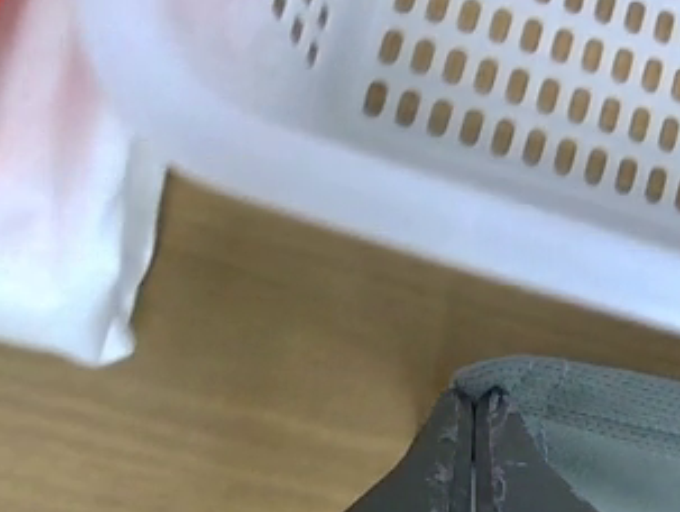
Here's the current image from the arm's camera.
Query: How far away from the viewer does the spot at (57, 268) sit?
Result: 20.0 cm
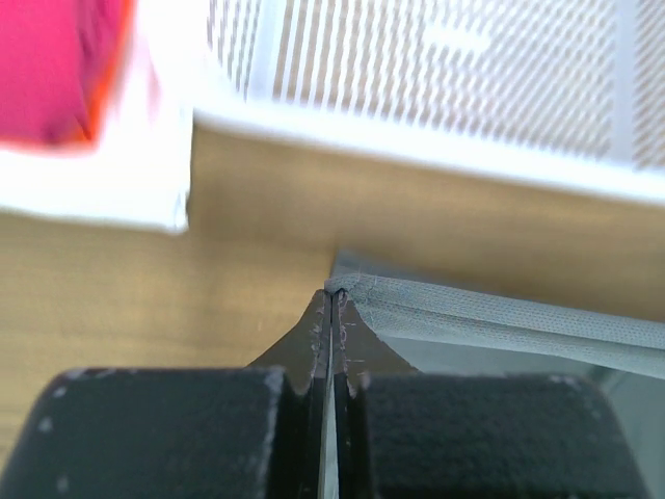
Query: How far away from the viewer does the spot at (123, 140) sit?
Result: 20.1 cm
